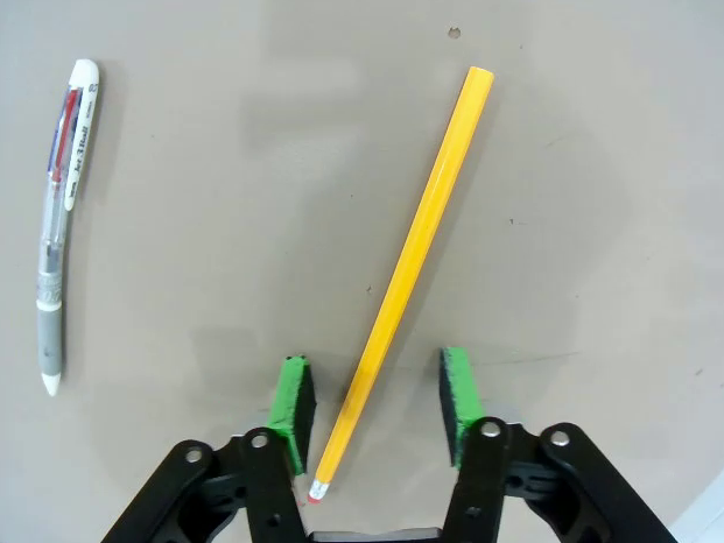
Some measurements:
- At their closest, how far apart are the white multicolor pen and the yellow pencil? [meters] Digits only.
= 0.108
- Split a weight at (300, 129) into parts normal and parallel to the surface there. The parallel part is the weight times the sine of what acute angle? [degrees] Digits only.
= 0
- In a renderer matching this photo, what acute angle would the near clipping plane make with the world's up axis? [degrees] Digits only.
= 66
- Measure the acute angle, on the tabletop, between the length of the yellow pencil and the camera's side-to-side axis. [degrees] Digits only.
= 72
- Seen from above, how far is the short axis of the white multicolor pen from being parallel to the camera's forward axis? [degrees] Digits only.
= 66
